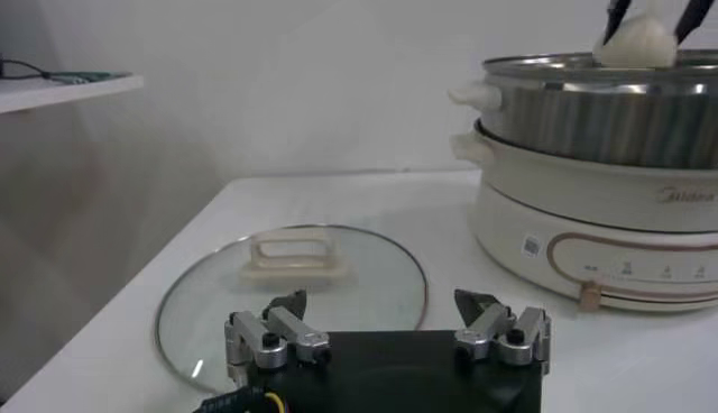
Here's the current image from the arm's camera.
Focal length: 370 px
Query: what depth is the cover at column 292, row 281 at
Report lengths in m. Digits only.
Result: 0.415
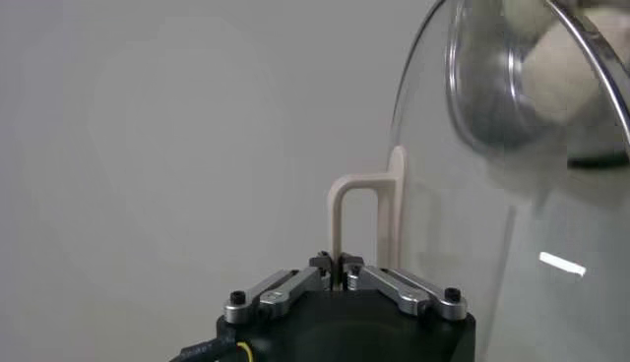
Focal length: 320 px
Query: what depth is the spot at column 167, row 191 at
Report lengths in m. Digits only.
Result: 0.571
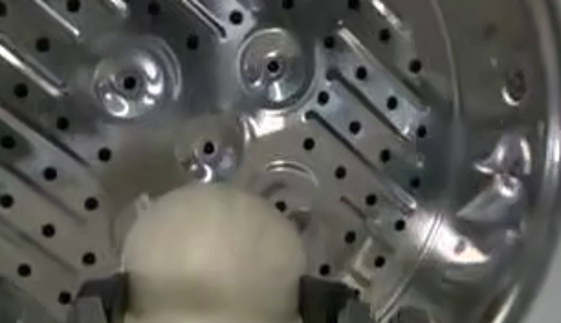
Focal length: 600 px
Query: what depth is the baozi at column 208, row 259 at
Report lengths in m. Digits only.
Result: 0.236
